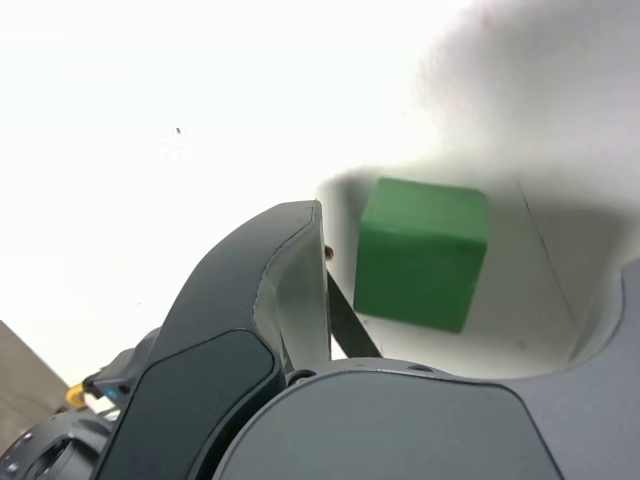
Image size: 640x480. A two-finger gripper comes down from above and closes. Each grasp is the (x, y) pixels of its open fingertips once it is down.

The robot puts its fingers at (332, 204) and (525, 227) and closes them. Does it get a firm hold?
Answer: Yes

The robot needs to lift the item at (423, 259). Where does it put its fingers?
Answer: [[342, 227], [501, 249]]

